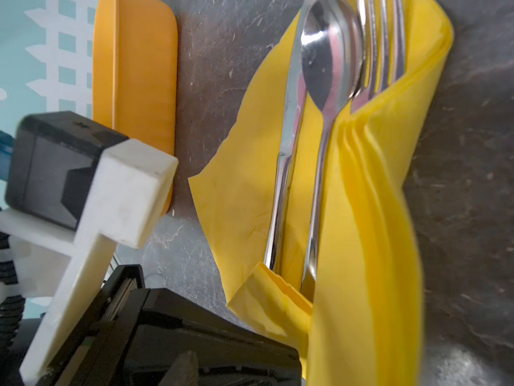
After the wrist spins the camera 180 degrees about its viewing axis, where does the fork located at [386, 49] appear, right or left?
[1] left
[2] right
1
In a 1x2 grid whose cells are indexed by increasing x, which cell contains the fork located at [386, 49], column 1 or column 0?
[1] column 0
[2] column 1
2
